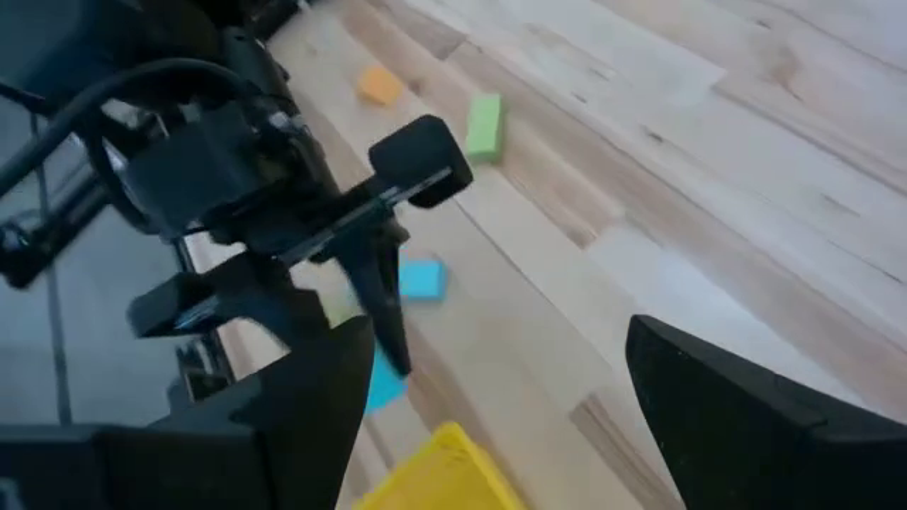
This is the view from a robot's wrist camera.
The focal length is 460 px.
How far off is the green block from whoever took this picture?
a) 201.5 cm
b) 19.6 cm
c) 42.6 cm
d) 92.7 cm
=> c)
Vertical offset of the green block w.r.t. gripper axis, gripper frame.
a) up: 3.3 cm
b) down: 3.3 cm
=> a)
